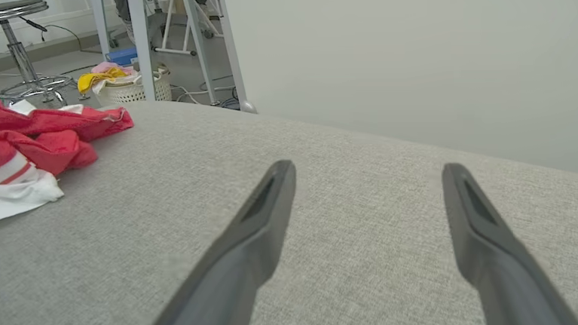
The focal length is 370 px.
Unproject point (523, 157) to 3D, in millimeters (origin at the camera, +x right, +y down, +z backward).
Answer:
(332, -5, -479)

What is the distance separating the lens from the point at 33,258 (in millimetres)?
267

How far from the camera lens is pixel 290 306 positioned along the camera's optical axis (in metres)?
0.19

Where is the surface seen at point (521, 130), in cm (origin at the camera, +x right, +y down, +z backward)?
(32.1, -4.3, -46.4)

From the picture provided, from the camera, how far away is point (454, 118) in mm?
523

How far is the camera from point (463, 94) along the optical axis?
1.629 feet

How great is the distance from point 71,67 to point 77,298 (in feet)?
8.75

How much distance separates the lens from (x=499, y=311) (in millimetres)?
65

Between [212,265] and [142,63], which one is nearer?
[212,265]

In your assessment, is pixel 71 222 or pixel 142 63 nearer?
pixel 71 222

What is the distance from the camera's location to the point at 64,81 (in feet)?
5.88

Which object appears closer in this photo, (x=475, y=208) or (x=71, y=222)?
(x=475, y=208)

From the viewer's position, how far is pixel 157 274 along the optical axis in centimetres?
23.0

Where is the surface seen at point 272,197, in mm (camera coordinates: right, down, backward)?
(-4, 9, -95)

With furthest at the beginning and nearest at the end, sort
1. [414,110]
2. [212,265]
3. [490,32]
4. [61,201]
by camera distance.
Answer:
1. [414,110]
2. [490,32]
3. [61,201]
4. [212,265]

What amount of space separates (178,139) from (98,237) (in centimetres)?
14.7

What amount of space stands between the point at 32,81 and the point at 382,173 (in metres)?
1.89

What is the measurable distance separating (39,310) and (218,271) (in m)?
0.20

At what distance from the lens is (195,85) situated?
1.83 meters

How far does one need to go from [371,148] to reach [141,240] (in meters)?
0.19

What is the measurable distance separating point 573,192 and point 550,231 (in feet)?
0.19

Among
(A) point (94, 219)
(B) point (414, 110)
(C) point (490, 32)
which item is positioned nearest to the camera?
(A) point (94, 219)

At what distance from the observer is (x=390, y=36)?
528mm
